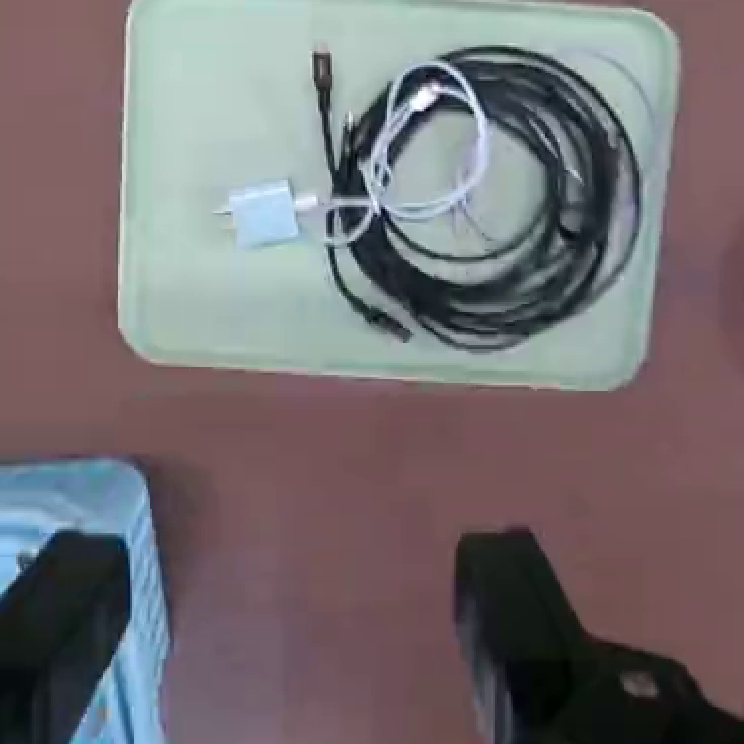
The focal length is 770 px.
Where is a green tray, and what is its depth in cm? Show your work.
Position in the image: (231, 318)
Endpoints: (123, 167), (664, 203)
Apparent span = √((664 - 123)² + (203 - 167)²) = 542 px
Real span ≈ 38.3 cm
Depth = focal length × real span / apparent span = 770 × 38.3 / 542 = 54.4 cm
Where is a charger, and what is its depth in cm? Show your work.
Position in the image: (265, 212)
Endpoints: (232, 220), (318, 202)
Apparent span = √((318 - 232)² + (220 - 202)²) = 88 px
Real span ≈ 6.3 cm
Depth = focal length × real span / apparent span = 770 × 6.3 / 88 = 55.1 cm
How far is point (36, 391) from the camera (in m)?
0.558
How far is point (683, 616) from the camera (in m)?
0.584
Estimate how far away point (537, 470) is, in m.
0.568
